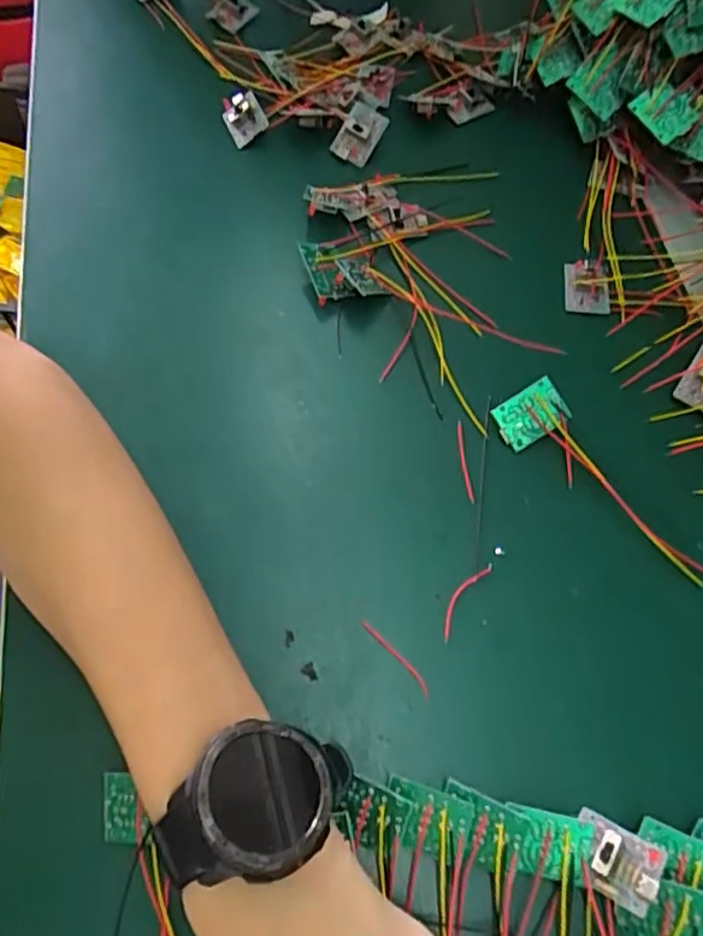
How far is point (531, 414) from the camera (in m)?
0.363
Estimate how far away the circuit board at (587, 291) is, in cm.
41.2
